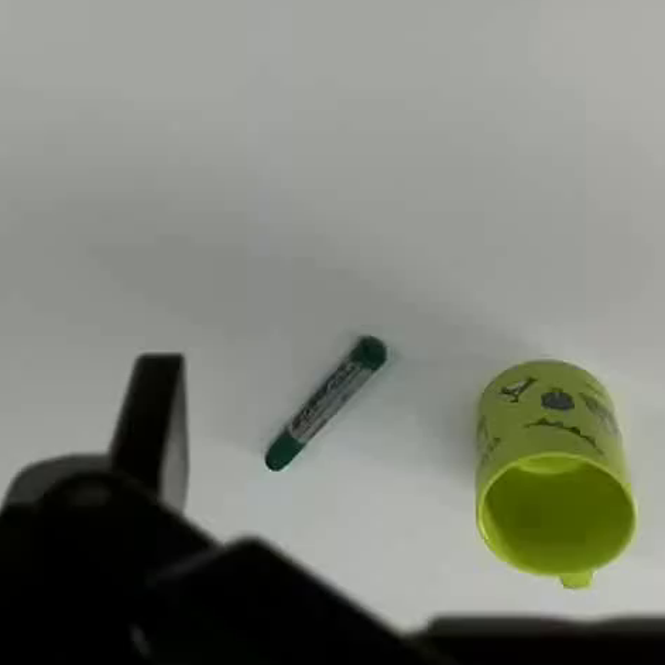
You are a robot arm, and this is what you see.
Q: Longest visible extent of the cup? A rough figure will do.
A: 12 centimetres.
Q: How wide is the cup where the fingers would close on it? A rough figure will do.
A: 8 centimetres.
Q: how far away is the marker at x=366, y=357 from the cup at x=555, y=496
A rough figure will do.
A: 15 centimetres.
